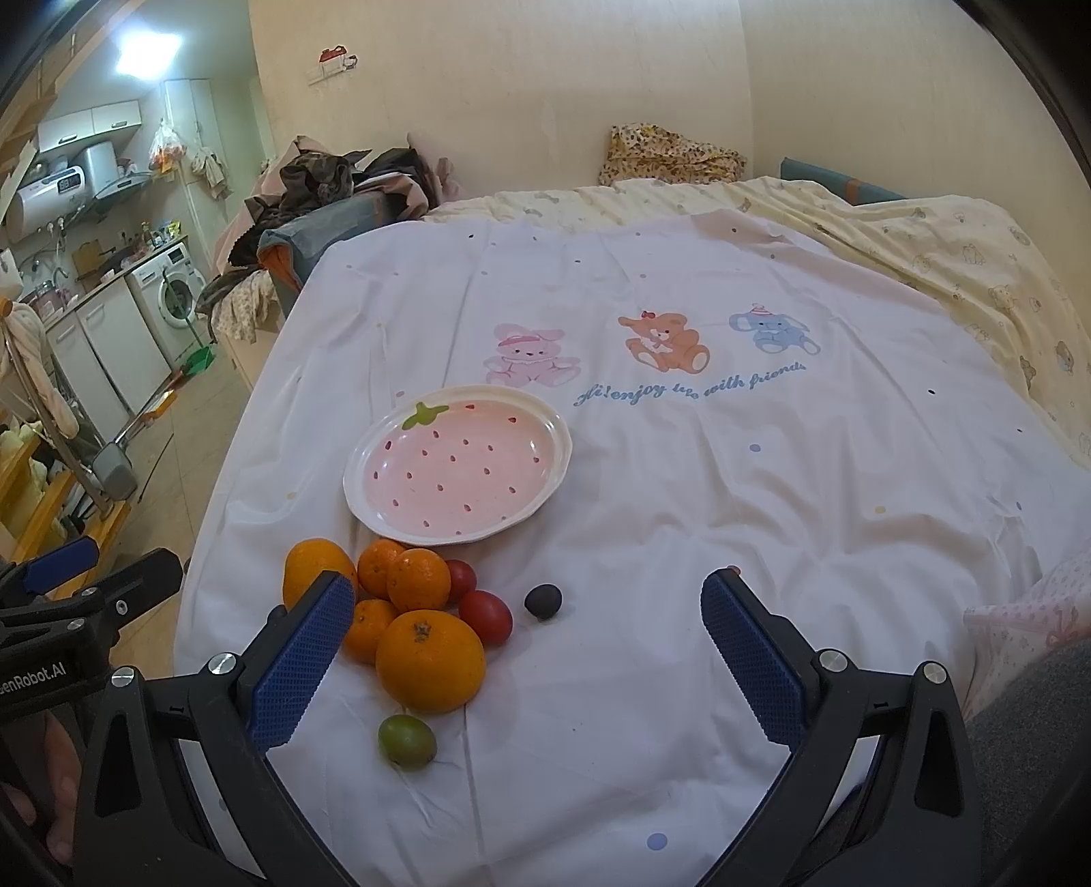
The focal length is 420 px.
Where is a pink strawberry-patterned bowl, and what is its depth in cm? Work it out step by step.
Position in the image: (464, 463)
Opposite edges: (348, 505), (566, 426)
Apparent size = √((566 - 348)² + (505 - 426)²) = 232 px
True size ≈ 19.8 cm
Distance from the camera = focal length · true size / apparent size = 420 · 19.8 / 232 = 35.8 cm
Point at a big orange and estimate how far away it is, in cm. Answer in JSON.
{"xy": [429, 657], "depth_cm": 19.7}
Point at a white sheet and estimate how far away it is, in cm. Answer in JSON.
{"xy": [877, 506], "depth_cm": 25.1}
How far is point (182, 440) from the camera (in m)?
1.407
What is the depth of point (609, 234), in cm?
80.3
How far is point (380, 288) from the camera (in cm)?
64.0
